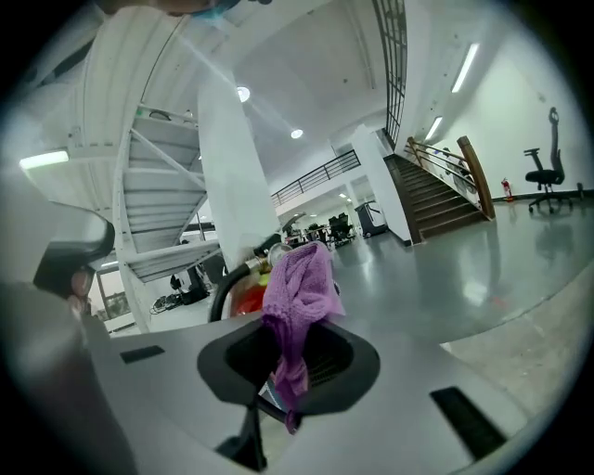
Which object has the greater depth, the surface at (348, 160) or the surface at (284, 201)?
Answer: the surface at (284, 201)
Estimate how far from the lens the surface at (289, 121) is. (in cm)
Answer: 461 centimeters
Distance from camera: which is greater, the surface at (172, 252) or the surface at (393, 177)?
Answer: the surface at (393, 177)
Tell me how far into the scene the surface at (383, 225) sits, measured from the camera. (in cm)
Answer: 362 centimeters
